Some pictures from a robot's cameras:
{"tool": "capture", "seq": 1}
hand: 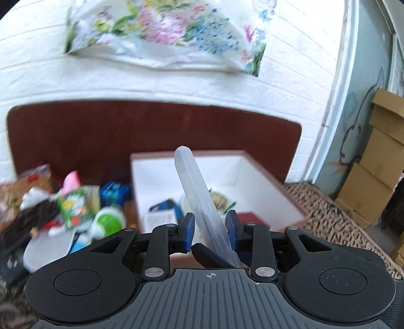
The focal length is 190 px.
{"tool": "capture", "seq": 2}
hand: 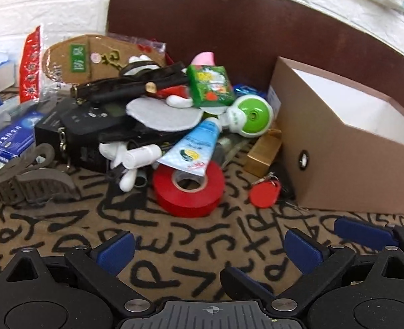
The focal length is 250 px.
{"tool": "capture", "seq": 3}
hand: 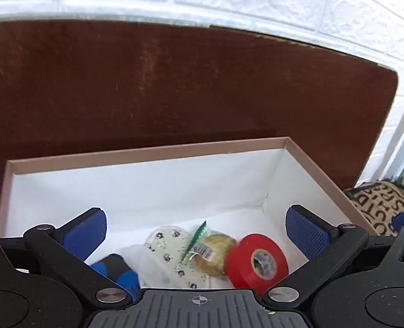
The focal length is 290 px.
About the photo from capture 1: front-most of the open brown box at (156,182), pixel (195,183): pixel (195,183)
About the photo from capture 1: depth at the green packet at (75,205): 27.6 centimeters
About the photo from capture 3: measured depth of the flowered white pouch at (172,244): 32.6 centimeters
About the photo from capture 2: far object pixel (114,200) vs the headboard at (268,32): the headboard at (268,32)
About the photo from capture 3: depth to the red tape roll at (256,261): 29.5 centimeters
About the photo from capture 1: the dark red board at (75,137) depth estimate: 32.8 centimeters
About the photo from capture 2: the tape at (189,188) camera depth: 26.2 centimeters
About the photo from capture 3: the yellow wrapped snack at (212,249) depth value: 31.2 centimeters
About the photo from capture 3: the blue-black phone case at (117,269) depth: 28.0 centimeters
